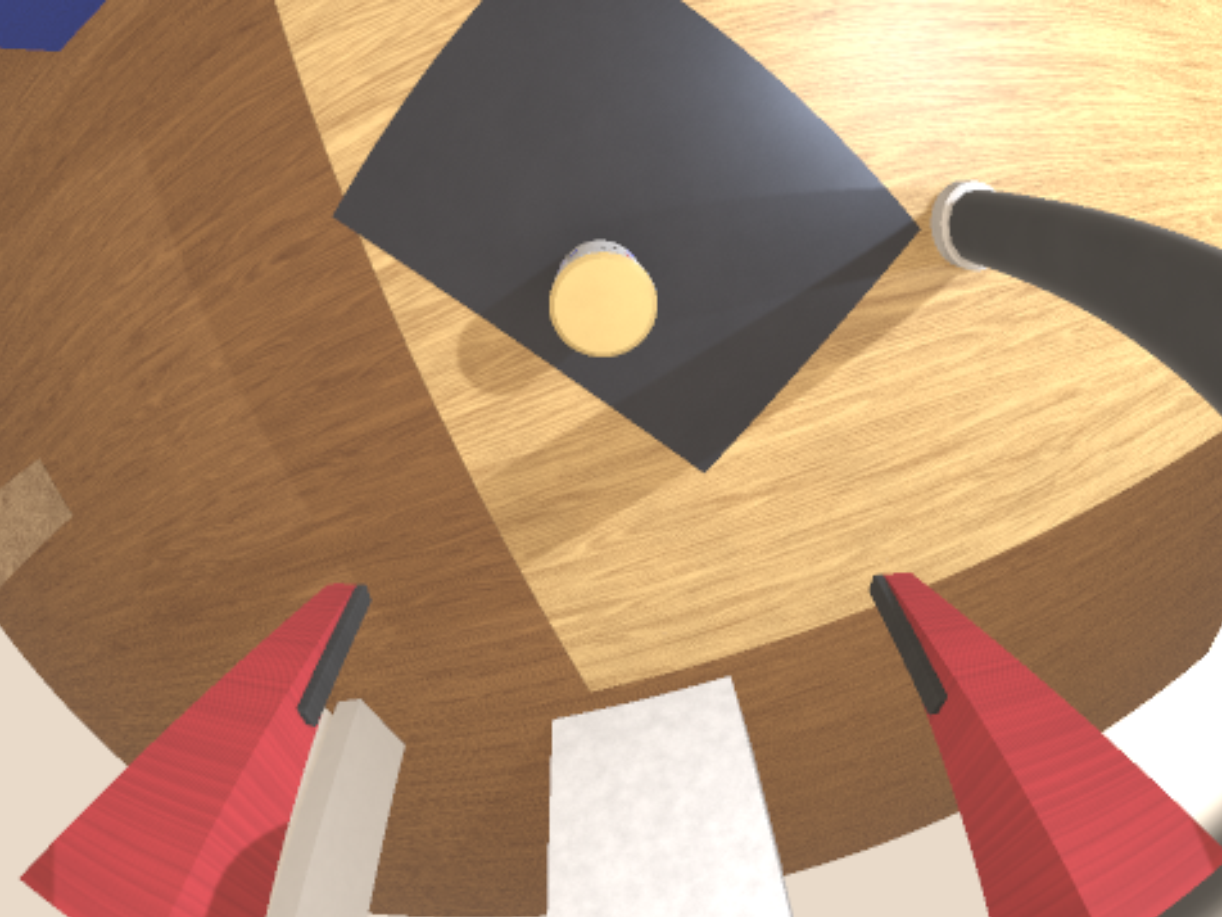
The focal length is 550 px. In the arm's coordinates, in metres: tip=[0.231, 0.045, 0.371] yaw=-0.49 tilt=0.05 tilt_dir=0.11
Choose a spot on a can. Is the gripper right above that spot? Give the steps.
Can: at (602, 299)
Spot straight below the gripper: (596, 307)
Offset right in the image ≈ 0.003 m
Offset up in the image ≈ 0.006 m
Image right, in the arm's axes = (cos(yaw), sin(yaw)) = (cos(-0.49), sin(-0.49)) = (0.882, -0.471)
Image up, in the arm's axes = (-sin(yaw), cos(yaw)) = (0.471, 0.882)
Move = offset right × image right + offset up × image up = 0.003 × (0.882, -0.471) + 0.006 × (0.471, 0.882) = (0.005, 0.004) m
Goal = tip + move = (0.231, 0.045) + (0.005, 0.004) = (0.236, 0.049) m
Length of the move = √(0.005² + 0.004²) = 0.006 m
Lined up (within 0.02 m)? 0.006 < 0.02, so yes
